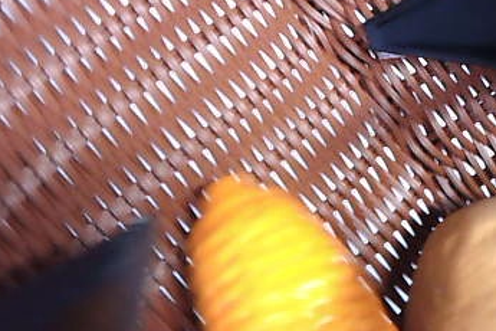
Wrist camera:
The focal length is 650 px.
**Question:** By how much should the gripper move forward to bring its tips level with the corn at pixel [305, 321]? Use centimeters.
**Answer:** about 2.8 cm

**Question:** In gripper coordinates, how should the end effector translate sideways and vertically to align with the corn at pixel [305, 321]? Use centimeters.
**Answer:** left by 1.0 cm, down by 4.4 cm

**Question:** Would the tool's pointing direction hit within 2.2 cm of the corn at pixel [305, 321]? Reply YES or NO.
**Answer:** NO

